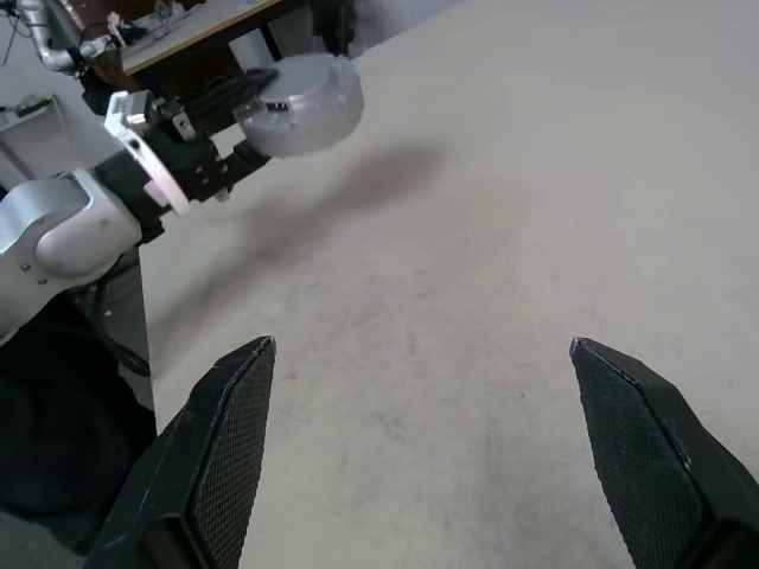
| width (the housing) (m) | 0.079 |
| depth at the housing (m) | 0.271 |
